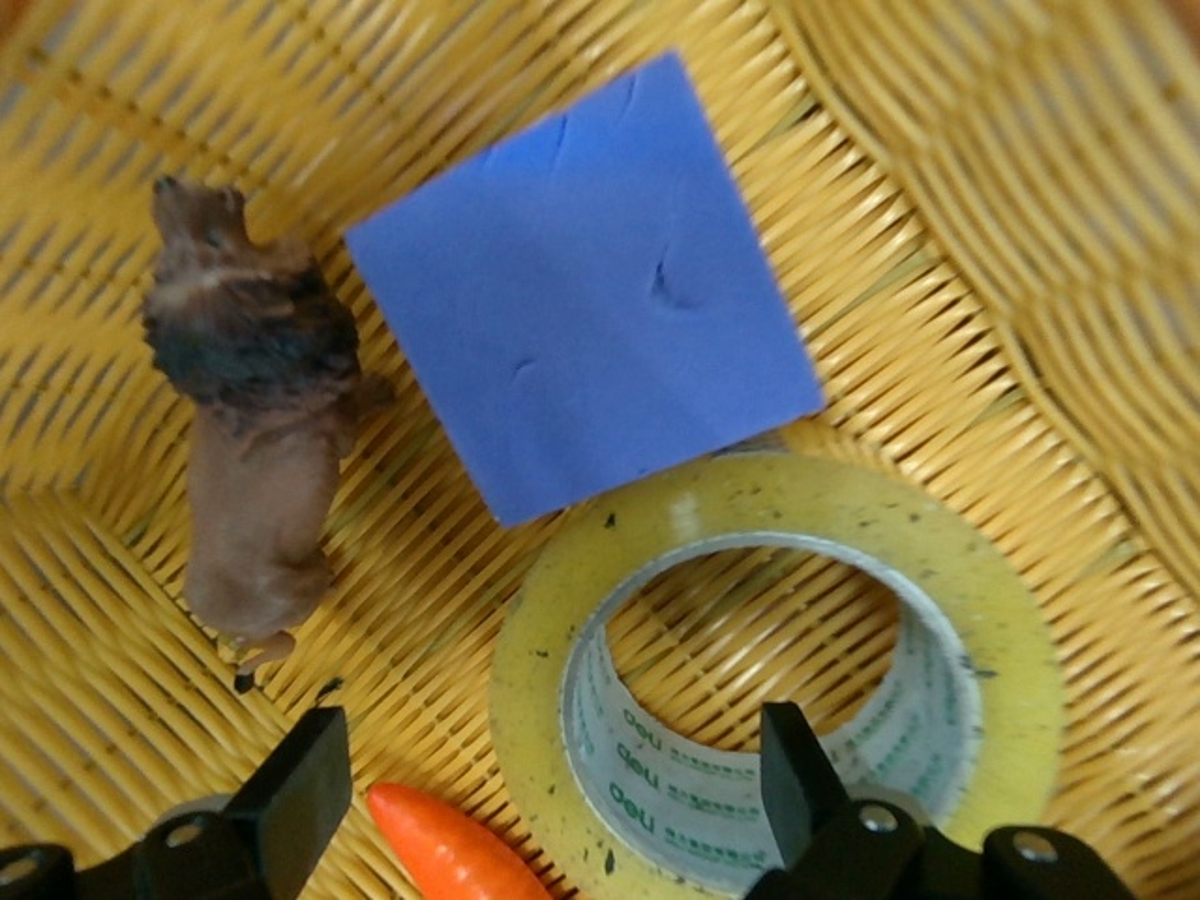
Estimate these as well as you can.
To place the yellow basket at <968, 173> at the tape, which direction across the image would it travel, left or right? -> Left
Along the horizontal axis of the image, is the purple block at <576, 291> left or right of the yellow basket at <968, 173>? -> Left
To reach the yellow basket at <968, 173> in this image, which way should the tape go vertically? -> Up
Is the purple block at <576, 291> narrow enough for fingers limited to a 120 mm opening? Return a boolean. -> True
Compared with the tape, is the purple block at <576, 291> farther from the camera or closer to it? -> Closer
